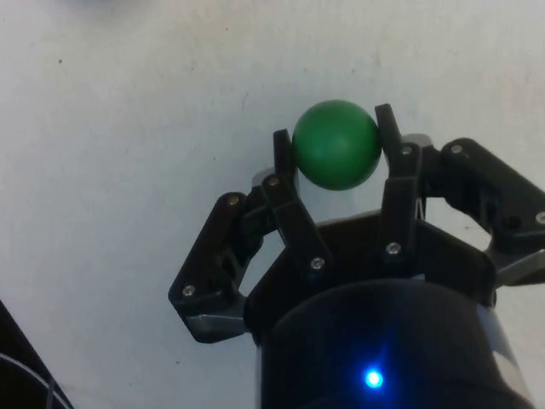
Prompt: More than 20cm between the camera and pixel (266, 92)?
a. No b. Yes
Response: b

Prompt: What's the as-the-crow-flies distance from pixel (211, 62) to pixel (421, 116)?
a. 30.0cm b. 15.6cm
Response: b

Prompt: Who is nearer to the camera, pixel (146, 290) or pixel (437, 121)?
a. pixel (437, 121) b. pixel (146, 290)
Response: a

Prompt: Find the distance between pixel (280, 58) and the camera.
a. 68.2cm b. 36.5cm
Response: b

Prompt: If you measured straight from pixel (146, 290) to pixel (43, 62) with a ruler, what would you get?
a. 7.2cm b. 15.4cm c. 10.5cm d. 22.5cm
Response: d

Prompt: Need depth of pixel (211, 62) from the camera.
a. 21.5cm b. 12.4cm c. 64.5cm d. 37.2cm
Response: d

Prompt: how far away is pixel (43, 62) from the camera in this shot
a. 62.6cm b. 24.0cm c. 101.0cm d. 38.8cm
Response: d

